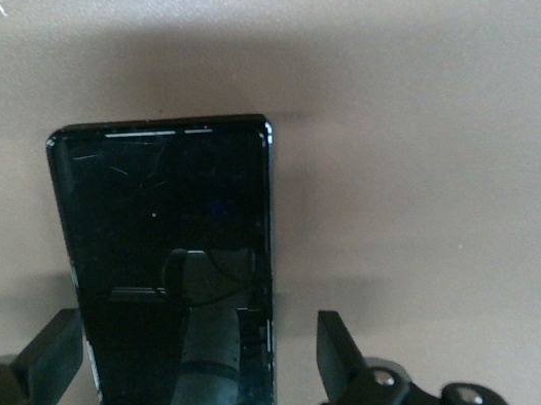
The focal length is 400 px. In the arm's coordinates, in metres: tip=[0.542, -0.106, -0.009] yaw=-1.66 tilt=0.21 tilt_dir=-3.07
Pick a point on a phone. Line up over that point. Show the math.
Phone: pixel (163, 265)
Going straight down, the gripper lands at: (203, 319)
Offset right in the picture ≈ -0.012 m
Offset up in the picture ≈ 0.035 m
Picture right, in the arm's axes = (cos(yaw), sin(yaw)) = (cos(-1.66), sin(-1.66)) = (-0.089, -0.996)
Picture up, in the arm's axes = (-sin(yaw), cos(yaw)) = (0.996, -0.089)
Move = offset right × picture right + offset up × picture up = -0.012 × (-0.089, -0.996) + 0.035 × (0.996, -0.089) = (0.036, 0.009) m
Target = tip + move = (0.542, -0.106) + (0.036, 0.009) = (0.578, -0.097) m
Length of the move = √(0.036² + 0.009²) = 0.037 m
Lined up before the move (within 0.02 m)? 0.037 ≥ 0.02, so no
